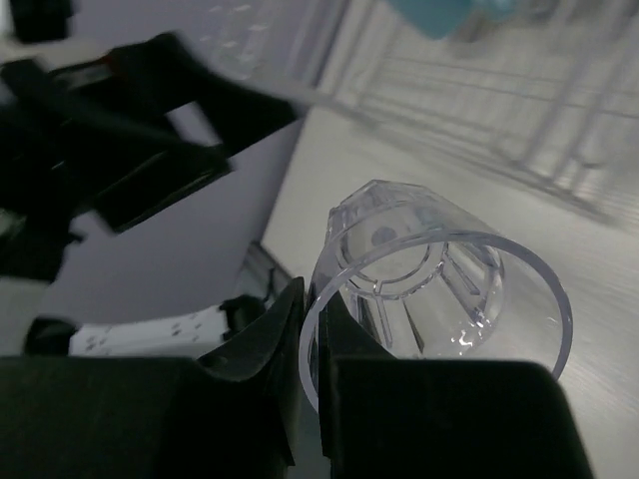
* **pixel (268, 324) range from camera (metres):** 0.096
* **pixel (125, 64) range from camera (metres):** 0.268
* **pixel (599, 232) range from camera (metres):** 0.341
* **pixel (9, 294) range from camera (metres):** 0.335
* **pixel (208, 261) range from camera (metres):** 0.847
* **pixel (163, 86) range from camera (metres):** 0.284
